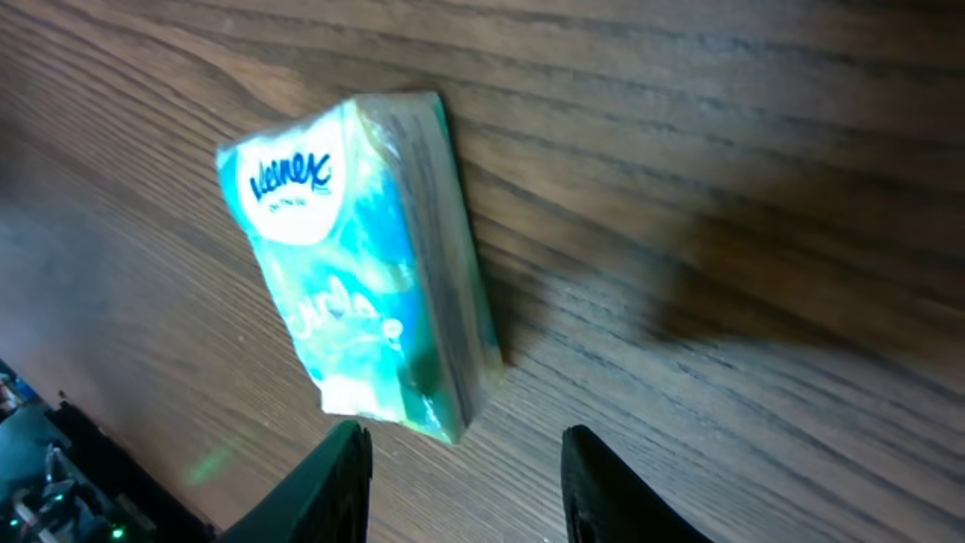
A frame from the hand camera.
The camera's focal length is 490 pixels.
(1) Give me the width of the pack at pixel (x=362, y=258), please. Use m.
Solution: Roughly 0.049 m
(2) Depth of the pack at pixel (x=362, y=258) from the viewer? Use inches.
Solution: Roughly 3.7 in
